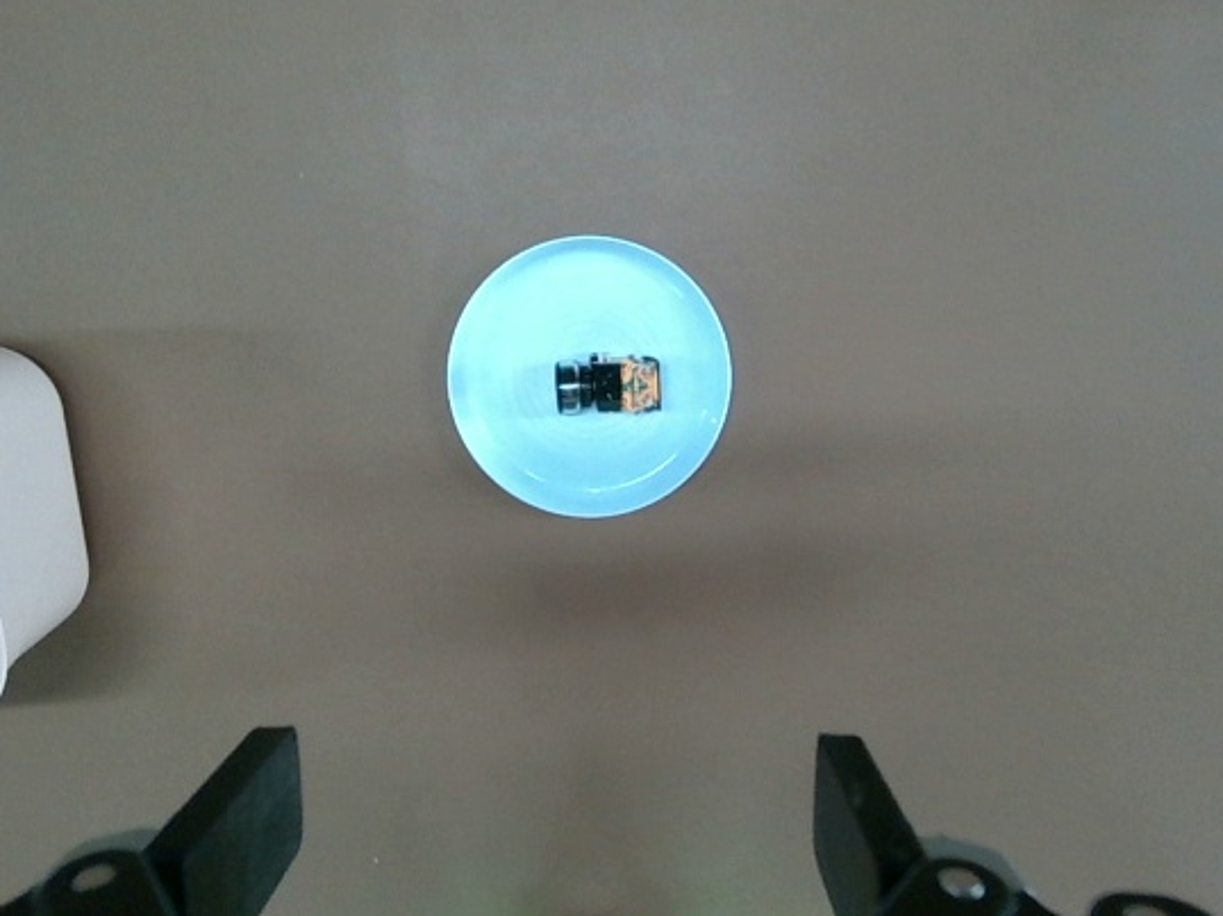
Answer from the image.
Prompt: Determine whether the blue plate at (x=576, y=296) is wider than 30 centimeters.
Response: No.

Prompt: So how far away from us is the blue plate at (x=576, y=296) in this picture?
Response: 58.0 centimeters.

